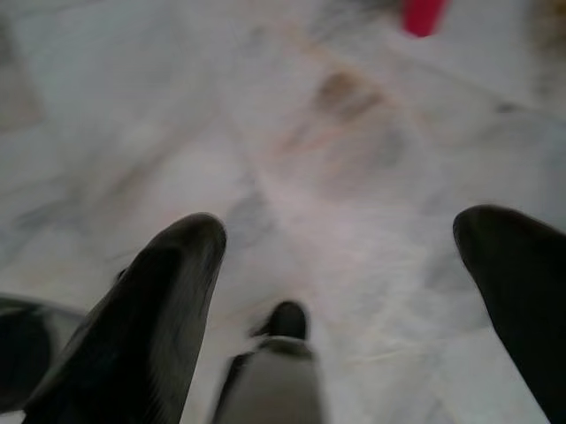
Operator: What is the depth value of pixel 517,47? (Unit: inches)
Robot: 32.7 inches.
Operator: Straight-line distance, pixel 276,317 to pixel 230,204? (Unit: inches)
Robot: 8.8 inches.
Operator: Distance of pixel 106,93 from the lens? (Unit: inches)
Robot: 32.3 inches.
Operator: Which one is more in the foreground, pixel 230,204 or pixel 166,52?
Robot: Pixel 230,204.
